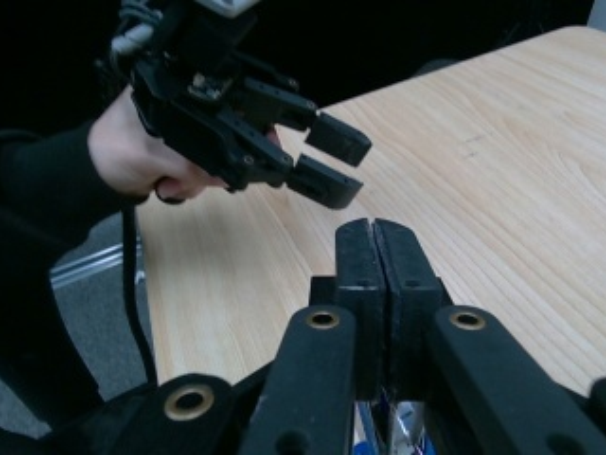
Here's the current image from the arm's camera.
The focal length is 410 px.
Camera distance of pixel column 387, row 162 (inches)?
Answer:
15 in.
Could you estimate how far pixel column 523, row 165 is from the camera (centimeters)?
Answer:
34 cm.
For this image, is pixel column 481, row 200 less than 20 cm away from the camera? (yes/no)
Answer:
No.
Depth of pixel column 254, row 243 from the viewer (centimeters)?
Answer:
33 cm.
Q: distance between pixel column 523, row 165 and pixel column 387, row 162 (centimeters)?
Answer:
12 cm.
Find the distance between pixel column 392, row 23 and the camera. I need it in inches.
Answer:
31 in.
